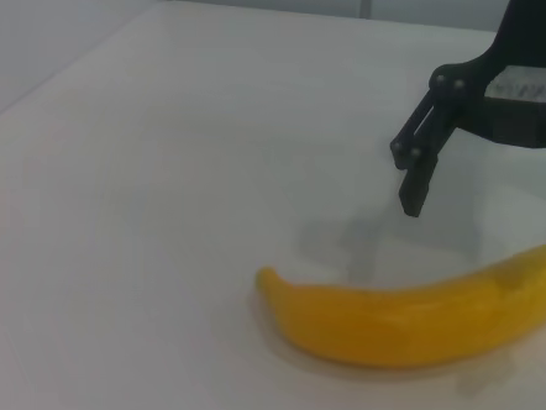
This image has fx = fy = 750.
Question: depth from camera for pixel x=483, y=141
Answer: approximately 58.3 centimetres

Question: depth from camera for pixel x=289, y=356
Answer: approximately 38.2 centimetres

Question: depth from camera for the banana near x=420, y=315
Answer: approximately 36.7 centimetres

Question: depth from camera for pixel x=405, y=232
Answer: approximately 47.8 centimetres

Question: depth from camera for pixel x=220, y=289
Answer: approximately 42.5 centimetres

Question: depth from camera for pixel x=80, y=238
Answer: approximately 46.4 centimetres

